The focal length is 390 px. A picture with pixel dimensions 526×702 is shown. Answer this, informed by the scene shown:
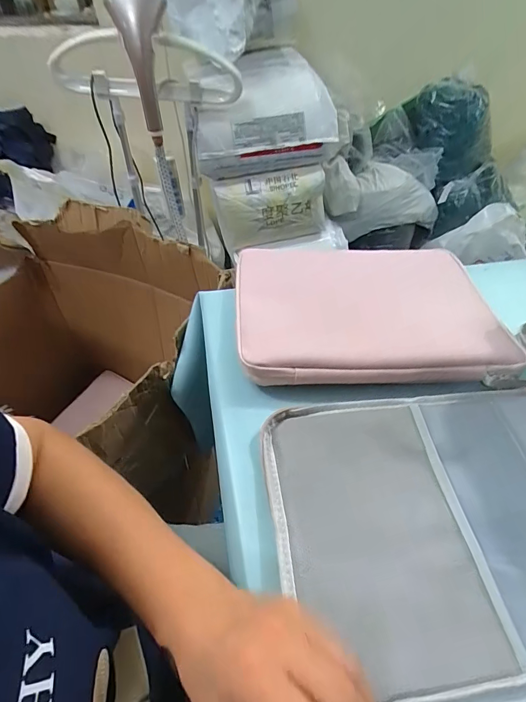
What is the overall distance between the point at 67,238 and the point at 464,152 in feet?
4.399

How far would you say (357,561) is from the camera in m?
0.295

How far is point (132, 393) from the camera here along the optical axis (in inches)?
18.45

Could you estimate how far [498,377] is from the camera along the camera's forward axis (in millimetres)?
403

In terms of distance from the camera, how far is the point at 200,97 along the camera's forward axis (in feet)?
2.709

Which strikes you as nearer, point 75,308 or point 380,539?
point 380,539

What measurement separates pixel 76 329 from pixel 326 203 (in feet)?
2.613

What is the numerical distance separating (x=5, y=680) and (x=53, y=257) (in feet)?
2.776

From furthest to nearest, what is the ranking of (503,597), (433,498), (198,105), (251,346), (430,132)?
(430,132), (198,105), (251,346), (433,498), (503,597)

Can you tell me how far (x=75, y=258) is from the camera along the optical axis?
33.17 inches

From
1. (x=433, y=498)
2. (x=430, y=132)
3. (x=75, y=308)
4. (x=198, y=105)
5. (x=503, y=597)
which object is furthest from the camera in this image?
(x=430, y=132)

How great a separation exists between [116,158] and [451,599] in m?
1.071

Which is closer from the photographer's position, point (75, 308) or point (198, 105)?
point (198, 105)

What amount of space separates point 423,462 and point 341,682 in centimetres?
20.0

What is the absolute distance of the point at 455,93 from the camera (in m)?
1.265

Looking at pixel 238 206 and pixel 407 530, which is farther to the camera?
pixel 238 206

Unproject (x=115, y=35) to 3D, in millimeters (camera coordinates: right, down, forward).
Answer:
(-274, -584, 714)

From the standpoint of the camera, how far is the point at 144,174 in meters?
1.198

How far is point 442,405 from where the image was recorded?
392 mm

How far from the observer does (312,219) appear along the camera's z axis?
1.160 metres

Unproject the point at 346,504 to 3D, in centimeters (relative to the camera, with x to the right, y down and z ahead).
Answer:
(7.0, 12.9, 32.3)

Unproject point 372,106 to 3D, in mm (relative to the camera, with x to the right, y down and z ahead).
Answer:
(365, -818, 1290)

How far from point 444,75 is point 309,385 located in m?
1.506
